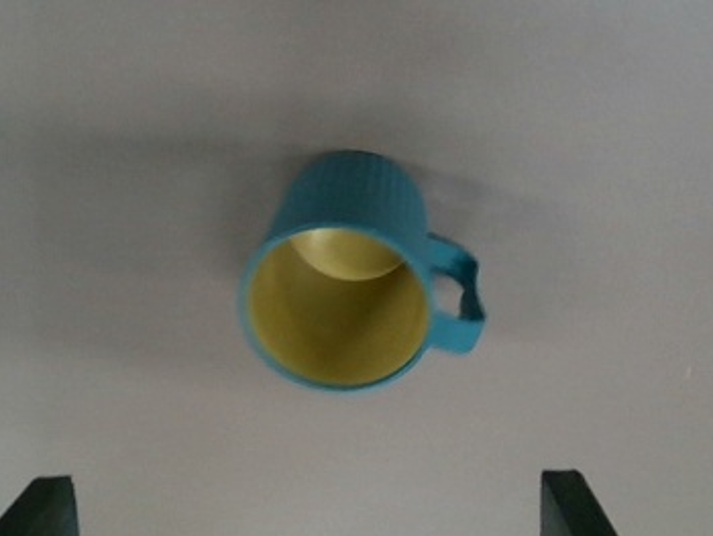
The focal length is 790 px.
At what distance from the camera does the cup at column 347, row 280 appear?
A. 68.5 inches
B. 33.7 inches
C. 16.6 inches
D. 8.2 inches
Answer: C. 16.6 inches
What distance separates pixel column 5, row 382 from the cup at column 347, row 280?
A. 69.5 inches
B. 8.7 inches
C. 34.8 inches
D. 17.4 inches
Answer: B. 8.7 inches
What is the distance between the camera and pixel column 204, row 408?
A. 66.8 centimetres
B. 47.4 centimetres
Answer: B. 47.4 centimetres
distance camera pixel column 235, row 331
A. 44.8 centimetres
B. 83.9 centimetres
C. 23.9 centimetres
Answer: A. 44.8 centimetres
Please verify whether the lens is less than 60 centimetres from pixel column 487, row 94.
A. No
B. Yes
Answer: B. Yes
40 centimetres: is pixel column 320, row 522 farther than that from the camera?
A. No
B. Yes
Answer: B. Yes
